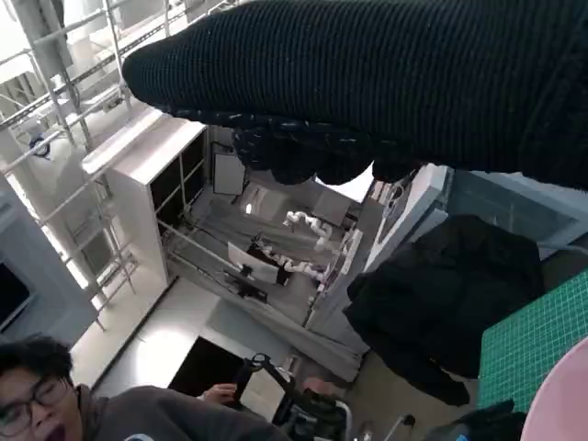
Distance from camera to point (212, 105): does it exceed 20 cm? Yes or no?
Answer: no
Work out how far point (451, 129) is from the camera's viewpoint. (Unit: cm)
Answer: approx. 6.8 cm
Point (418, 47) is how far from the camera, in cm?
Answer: approx. 6.6 cm
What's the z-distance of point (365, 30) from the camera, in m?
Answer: approx. 0.069 m
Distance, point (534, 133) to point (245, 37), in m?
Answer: approx. 0.057 m
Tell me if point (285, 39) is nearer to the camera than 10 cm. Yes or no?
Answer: yes
